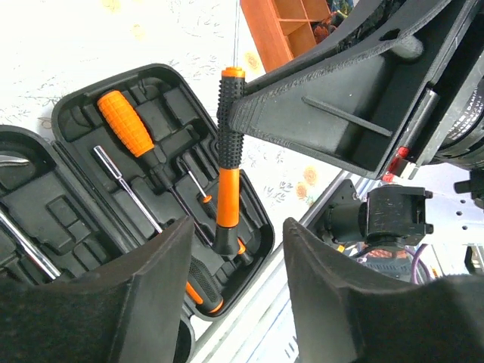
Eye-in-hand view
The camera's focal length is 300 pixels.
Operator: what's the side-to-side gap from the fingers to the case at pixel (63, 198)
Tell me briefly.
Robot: I'd say 5.5 inches to the left.
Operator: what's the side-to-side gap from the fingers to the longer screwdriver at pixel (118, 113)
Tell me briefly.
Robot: I'd say 4.3 inches to the left.
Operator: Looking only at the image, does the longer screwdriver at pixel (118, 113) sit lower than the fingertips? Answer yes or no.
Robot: No.
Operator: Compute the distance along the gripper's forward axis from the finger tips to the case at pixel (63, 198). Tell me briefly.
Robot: Estimated 2.3 inches.
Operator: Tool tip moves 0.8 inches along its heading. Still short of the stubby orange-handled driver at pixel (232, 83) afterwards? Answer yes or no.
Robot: Yes
